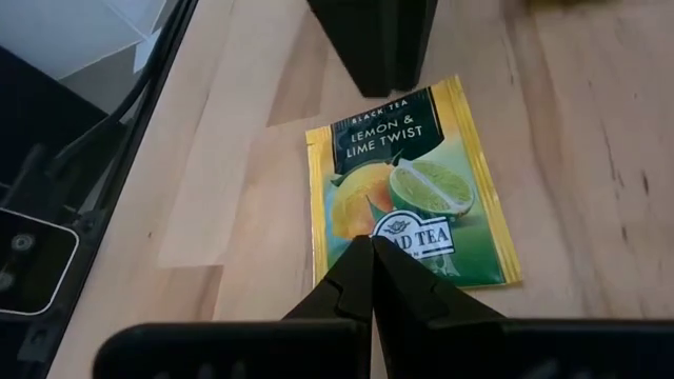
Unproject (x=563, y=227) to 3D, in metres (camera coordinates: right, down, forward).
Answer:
(0.057, 0.010, 0.088)

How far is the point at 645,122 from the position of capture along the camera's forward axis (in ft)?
0.30

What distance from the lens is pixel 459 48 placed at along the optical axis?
124mm

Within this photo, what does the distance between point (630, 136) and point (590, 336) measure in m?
0.08

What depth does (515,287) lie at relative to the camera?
0.09 metres

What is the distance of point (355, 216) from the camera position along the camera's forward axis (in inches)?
4.32

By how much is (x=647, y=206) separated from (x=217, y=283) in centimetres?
13.3

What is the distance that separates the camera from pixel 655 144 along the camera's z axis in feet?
0.29

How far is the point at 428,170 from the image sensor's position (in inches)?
4.21

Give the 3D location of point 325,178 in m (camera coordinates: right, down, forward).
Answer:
(-0.006, -0.004, 0.121)

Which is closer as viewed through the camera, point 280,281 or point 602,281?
point 602,281

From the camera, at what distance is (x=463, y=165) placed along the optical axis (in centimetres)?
10.3

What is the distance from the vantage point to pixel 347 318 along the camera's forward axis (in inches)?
2.28

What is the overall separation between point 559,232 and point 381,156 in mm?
55

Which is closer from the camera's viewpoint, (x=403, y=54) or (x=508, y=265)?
(x=508, y=265)

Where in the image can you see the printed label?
(405, 241)

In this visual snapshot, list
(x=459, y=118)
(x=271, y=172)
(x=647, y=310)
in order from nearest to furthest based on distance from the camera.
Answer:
(x=647, y=310) → (x=459, y=118) → (x=271, y=172)

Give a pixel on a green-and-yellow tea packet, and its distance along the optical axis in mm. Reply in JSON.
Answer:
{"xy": [411, 195], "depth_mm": 106}

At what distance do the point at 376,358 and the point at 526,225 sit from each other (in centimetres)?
5.5
